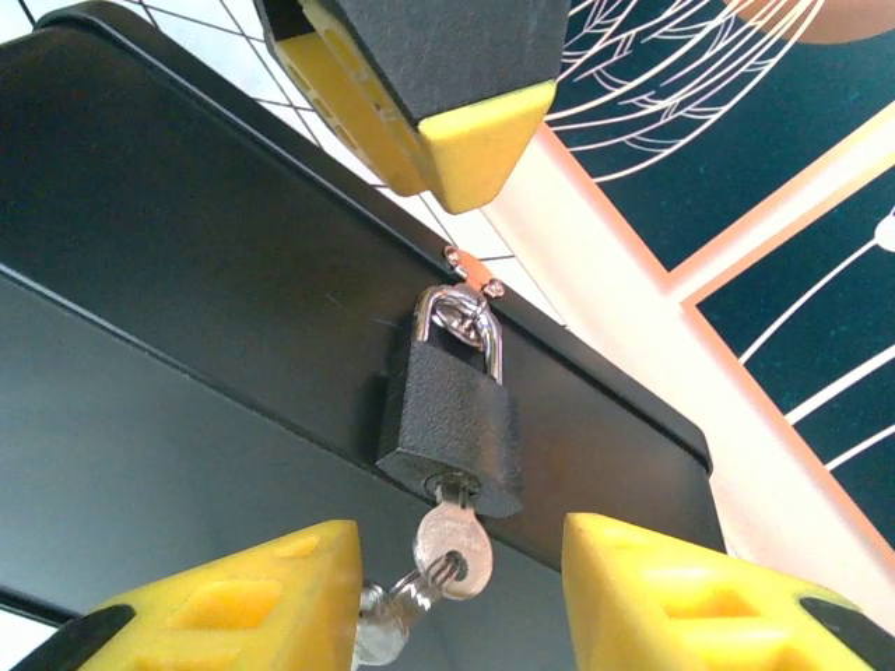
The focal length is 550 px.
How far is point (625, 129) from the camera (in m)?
0.587
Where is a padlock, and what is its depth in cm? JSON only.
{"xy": [452, 422], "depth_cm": 11.1}
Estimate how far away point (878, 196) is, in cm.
48.0
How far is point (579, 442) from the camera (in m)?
0.157
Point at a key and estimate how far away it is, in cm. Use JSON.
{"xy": [452, 534], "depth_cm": 10.4}
